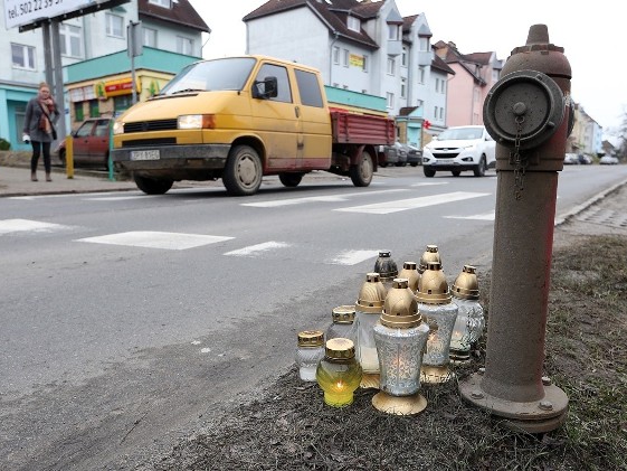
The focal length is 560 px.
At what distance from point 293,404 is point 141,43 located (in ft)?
41.2

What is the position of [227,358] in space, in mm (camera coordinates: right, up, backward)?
(-381, -544, -2468)

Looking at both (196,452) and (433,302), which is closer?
(196,452)

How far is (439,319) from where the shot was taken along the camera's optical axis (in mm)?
2026

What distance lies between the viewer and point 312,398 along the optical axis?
1.90 metres

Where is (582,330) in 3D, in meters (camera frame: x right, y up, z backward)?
(1.29, -0.45, -2.67)

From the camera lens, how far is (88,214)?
7185mm

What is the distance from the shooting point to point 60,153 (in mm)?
17383

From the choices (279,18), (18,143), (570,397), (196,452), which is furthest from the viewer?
(279,18)

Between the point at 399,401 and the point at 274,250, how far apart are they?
338 centimetres

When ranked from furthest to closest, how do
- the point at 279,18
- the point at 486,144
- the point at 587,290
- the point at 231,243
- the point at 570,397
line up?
the point at 279,18
the point at 486,144
the point at 231,243
the point at 587,290
the point at 570,397

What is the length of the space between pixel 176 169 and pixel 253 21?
3863 centimetres

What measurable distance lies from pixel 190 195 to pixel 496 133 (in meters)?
9.02

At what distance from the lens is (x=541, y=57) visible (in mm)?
1636

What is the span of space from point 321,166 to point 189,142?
3.38 m

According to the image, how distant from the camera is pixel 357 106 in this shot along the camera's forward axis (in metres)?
34.0

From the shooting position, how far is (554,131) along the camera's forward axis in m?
1.58

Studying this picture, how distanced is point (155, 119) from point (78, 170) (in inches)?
313

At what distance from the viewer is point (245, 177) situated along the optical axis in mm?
9538

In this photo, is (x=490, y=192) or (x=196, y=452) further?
(x=490, y=192)

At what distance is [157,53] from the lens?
81.3 ft

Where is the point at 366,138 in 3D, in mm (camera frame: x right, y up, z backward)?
(1190, 2202, -12642)

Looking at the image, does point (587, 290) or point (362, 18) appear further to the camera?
point (362, 18)
